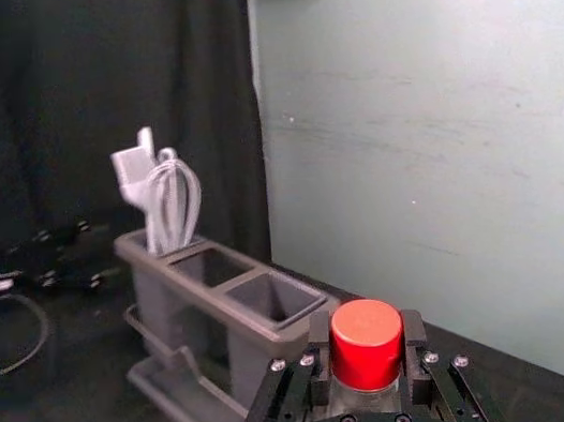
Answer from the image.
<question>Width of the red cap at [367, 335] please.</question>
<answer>My estimate is 24 mm.</answer>
